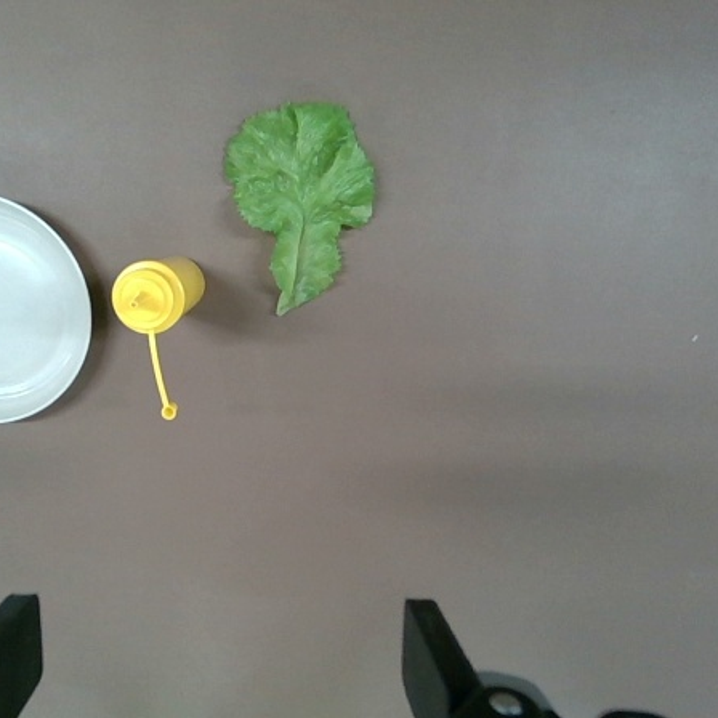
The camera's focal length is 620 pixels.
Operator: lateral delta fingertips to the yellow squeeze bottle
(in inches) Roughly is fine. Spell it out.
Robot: left by two inches
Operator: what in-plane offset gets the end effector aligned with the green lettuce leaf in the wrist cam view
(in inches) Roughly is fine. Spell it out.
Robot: right by one inch / up by eight inches
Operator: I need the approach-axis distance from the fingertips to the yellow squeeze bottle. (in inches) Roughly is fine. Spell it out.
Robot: nine inches
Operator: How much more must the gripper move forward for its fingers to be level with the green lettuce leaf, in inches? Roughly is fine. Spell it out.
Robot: fourteen inches
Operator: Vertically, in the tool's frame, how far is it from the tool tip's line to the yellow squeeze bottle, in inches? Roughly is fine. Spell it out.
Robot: up by four inches
